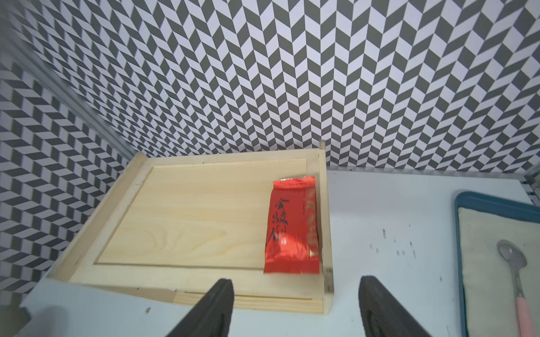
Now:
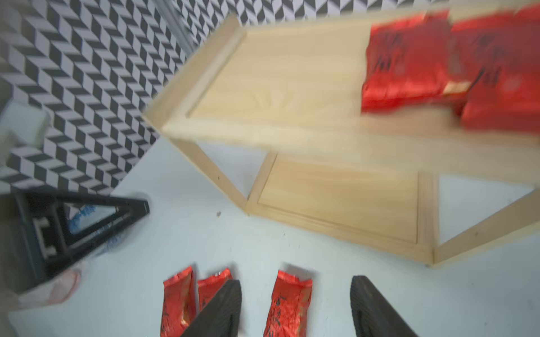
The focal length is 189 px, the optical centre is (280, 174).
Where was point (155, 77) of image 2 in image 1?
[85, 180]
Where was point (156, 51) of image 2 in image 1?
[85, 159]
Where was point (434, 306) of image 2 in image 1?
out of view
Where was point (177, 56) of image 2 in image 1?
[109, 155]
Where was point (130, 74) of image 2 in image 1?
[53, 186]
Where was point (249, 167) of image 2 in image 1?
hidden
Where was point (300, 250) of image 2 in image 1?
hidden
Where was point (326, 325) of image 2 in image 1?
out of view
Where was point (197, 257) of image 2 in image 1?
out of view
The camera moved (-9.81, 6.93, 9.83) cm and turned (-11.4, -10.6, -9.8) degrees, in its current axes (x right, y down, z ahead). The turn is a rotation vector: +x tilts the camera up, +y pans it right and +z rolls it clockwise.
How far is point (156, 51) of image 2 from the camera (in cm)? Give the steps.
Match in image 1: (85, 159)
Lens distortion: small, but non-square pixels can throw off triangulation
Estimated depth ≈ 53.6 cm
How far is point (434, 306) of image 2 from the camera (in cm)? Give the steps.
Match in image 1: out of view, so can't triangulate
Estimated depth ≈ 23.6 cm
